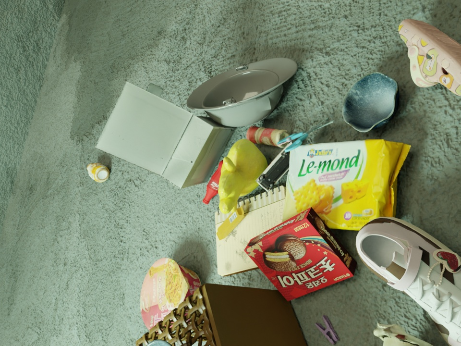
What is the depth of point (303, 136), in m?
0.874
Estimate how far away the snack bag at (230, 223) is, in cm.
99.4
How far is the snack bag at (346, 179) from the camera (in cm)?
80.3
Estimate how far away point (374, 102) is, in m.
0.771
